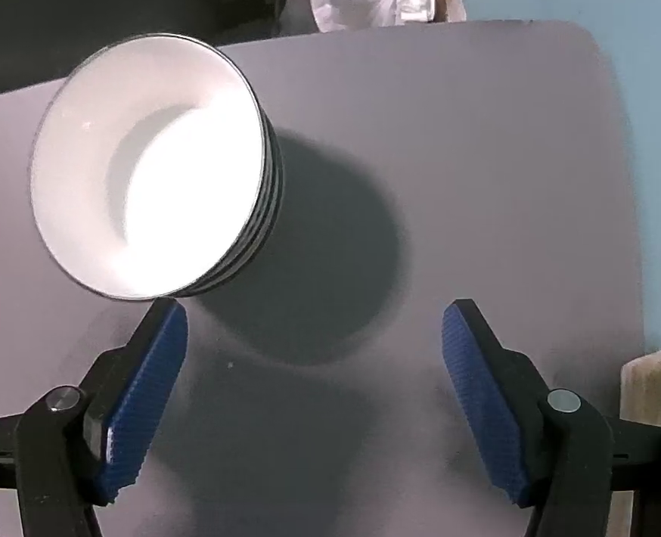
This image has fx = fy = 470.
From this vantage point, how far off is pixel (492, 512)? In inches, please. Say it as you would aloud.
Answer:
eleven inches
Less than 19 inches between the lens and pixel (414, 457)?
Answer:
yes
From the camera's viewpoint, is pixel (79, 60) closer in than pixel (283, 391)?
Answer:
no
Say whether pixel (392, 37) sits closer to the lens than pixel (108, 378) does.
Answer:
no
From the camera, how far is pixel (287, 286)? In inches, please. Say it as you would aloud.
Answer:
eleven inches
